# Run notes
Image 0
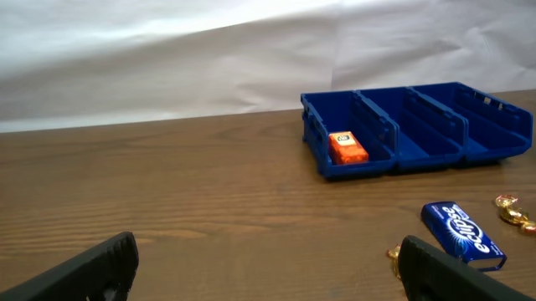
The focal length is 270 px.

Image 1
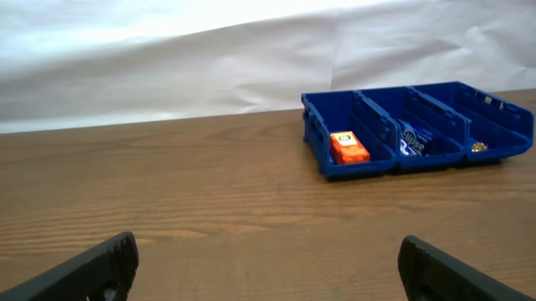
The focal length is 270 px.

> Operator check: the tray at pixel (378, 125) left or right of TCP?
right
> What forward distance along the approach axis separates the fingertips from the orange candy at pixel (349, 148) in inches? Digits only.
11.3
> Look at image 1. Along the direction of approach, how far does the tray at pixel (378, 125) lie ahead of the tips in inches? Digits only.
12.4
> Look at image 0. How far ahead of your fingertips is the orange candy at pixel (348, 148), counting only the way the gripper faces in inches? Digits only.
11.3
